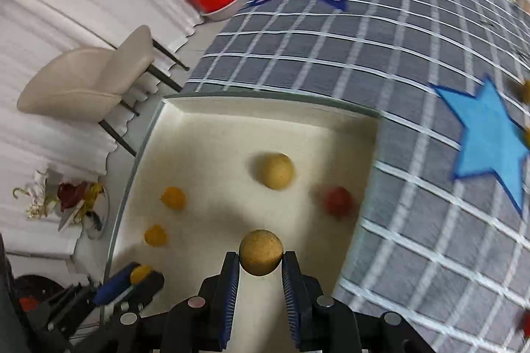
width across the tan round fruit at 261,249	2.4 cm
the red fruit at 339,202 or the tan round fruit at 261,249 farther away	the red fruit
the grey checked cloth observed depth	11.5 cm
true distance the grey checked cloth at 441,252 to the red fruit at 339,202	8.5 cm
